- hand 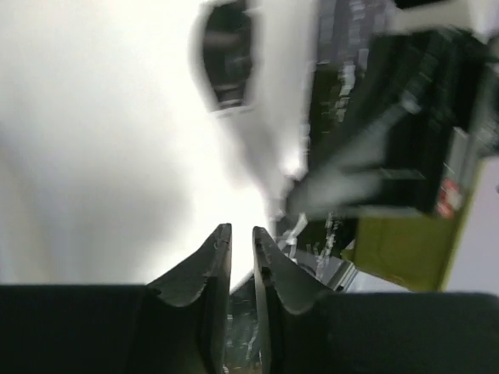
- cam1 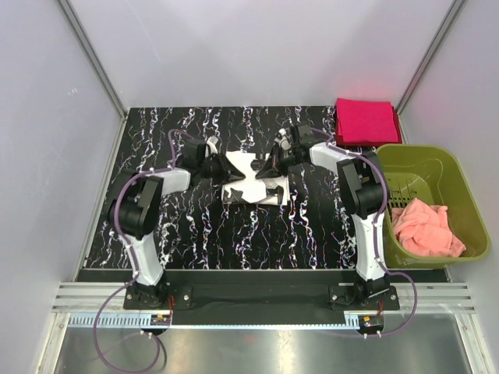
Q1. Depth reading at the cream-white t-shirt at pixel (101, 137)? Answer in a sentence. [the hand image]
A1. The z-distance from the camera to the cream-white t-shirt at pixel (101, 137) is 12.2 cm.

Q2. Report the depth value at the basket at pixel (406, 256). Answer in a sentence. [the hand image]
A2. The depth of the basket at pixel (406, 256) is 54.1 cm.

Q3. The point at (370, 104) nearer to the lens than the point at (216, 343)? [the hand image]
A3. no

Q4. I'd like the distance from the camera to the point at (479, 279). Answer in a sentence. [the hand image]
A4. From the lens, the point at (479, 279) is about 69.6 cm away.

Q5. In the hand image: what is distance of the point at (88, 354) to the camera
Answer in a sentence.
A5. The estimated depth of the point at (88, 354) from the camera is 3.0 cm.

